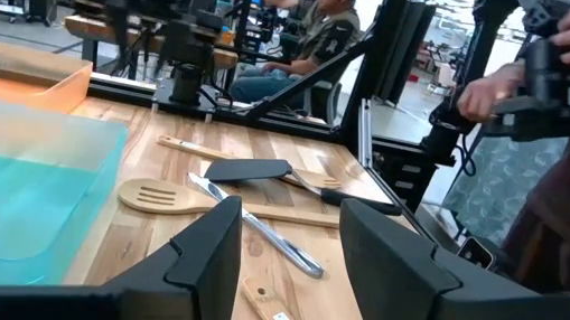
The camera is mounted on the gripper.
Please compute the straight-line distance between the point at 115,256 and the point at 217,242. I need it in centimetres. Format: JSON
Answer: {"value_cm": 27.9}
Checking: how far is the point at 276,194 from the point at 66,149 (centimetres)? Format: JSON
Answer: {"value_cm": 26.8}
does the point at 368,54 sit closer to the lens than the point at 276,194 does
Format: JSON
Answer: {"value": false}
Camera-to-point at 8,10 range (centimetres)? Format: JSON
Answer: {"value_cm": 355.0}
